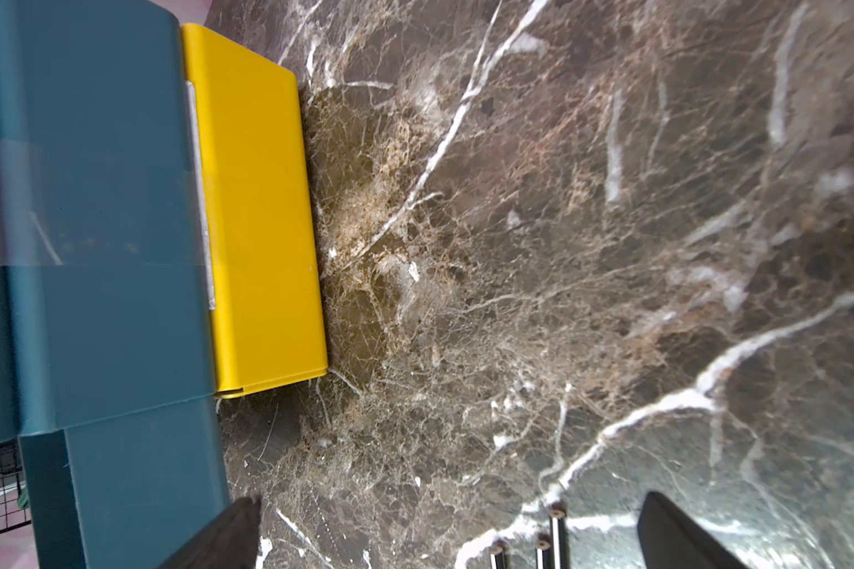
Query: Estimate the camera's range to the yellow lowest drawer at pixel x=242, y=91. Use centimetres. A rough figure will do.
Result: 24cm
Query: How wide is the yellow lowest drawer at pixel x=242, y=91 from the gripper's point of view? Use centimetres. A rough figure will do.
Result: 7cm
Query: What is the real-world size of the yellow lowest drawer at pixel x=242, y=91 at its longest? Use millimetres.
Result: 204mm
